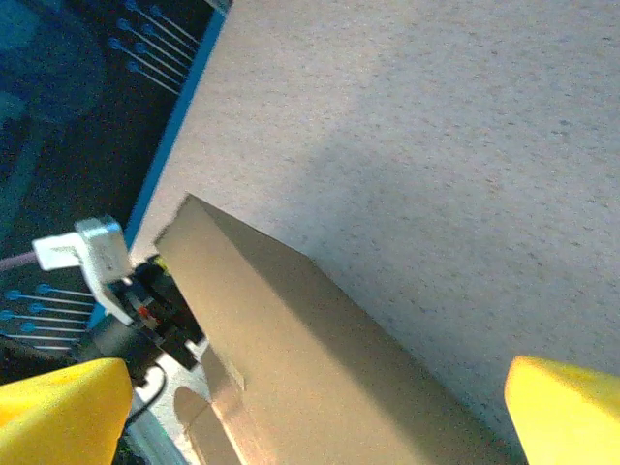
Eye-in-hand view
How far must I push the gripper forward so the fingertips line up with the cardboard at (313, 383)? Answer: about 6.2 centimetres
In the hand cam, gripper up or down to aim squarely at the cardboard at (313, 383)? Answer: down
